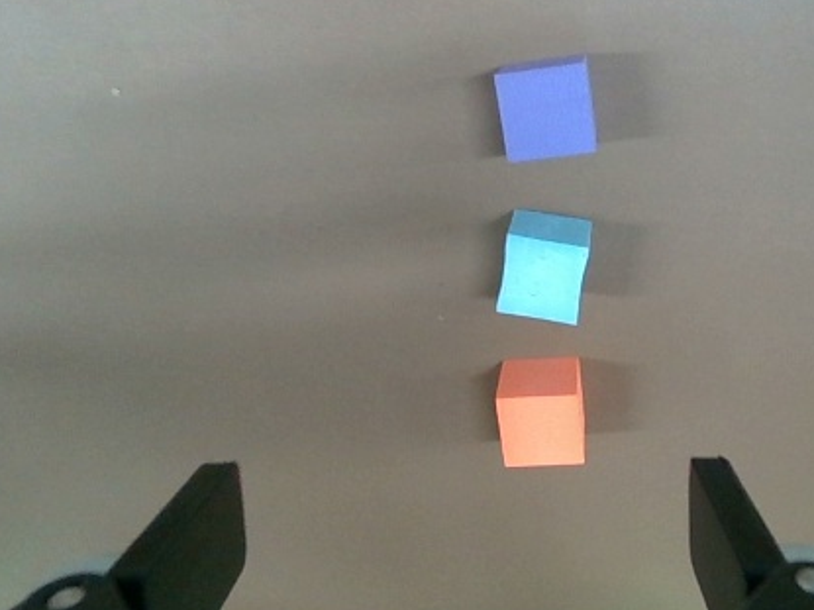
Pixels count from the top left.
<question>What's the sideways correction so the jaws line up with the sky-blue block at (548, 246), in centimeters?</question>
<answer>right by 3.6</answer>
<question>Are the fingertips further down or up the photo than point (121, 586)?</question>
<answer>up</answer>
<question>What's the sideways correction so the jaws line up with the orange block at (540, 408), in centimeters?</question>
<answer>right by 3.2</answer>
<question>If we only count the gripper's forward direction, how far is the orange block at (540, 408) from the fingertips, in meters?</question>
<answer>0.394</answer>
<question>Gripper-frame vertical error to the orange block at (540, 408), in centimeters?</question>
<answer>down by 14.8</answer>
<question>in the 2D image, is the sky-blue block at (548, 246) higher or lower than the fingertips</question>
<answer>higher</answer>
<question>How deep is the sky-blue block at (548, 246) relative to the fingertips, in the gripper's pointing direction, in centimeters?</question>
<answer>37.3</answer>
